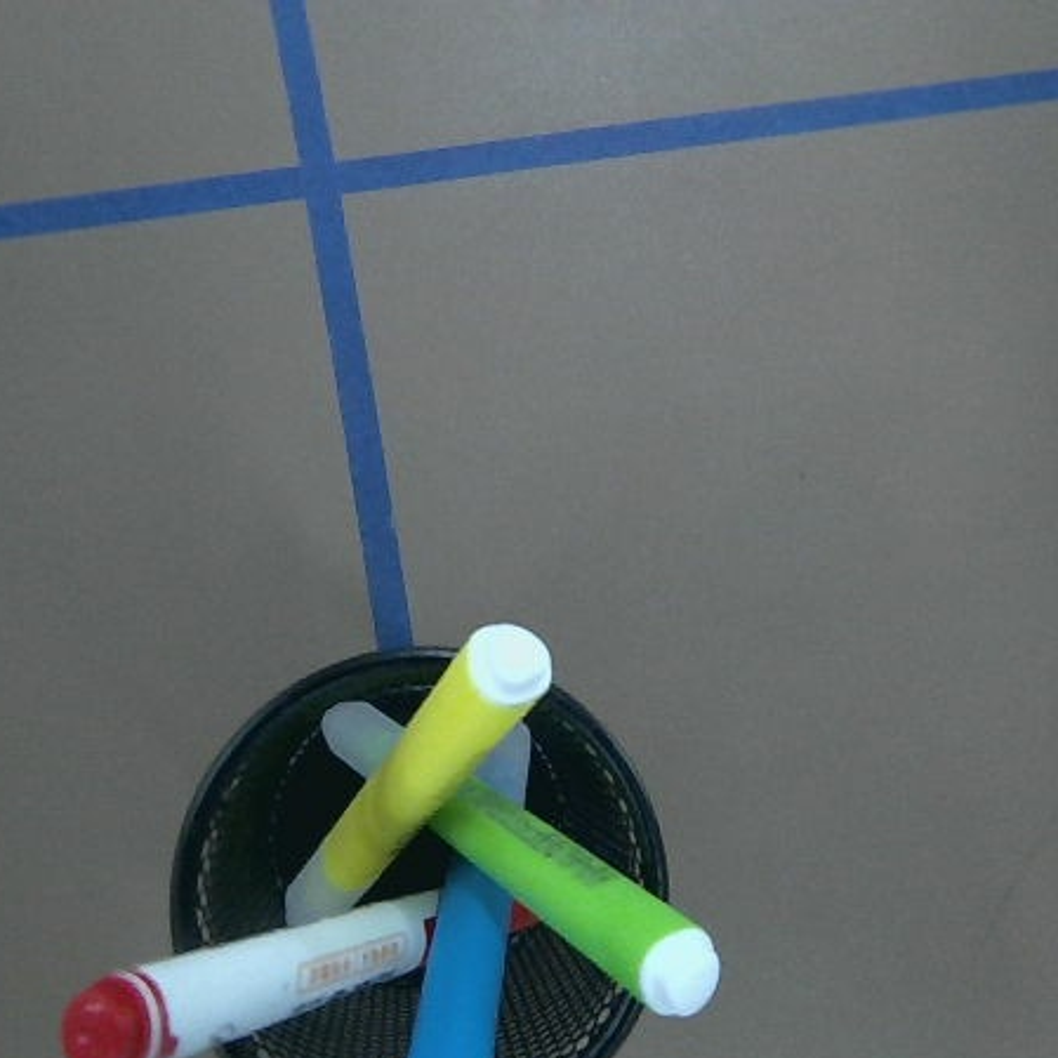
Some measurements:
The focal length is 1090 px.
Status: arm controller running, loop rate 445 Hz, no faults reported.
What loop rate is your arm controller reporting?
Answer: My arm controller is reporting a loop rate of 445 Hz.
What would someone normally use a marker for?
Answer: Writing, drawing or colouring
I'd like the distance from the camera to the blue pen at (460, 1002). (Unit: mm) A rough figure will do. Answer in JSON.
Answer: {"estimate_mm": 196}
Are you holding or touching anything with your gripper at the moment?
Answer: I can't see my gripper in this view, and nothing appears to be held.
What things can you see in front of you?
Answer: Markers, a black mesh holder, blue tape
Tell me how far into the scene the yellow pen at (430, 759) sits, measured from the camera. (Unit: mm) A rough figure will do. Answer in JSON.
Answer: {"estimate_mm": 207}
